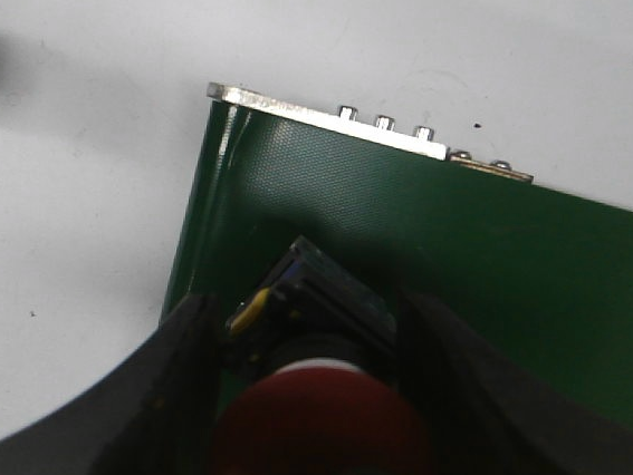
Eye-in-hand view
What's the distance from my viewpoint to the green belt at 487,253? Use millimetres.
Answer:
192 mm
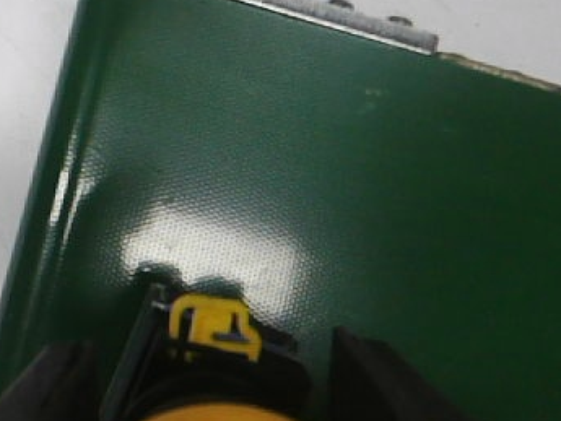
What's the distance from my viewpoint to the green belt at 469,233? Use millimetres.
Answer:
185 mm
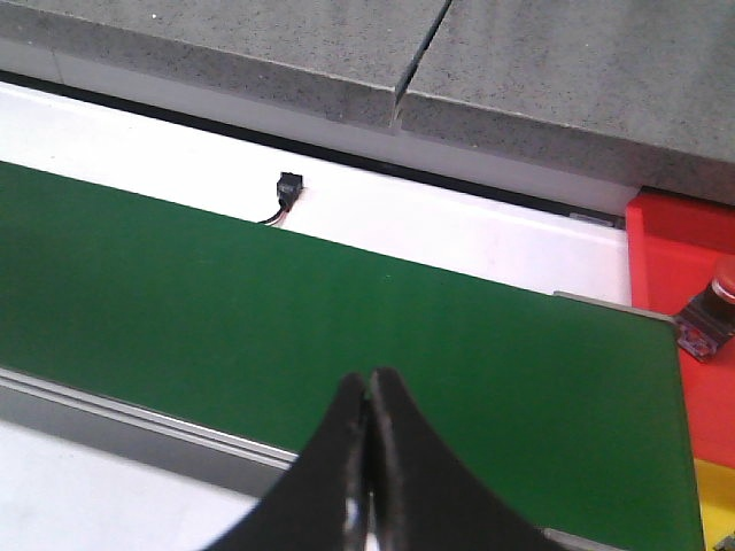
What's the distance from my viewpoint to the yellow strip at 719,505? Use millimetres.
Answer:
345 mm
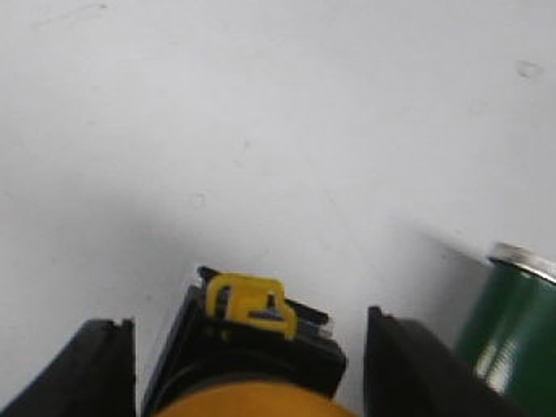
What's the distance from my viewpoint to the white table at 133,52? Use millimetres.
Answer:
265 mm
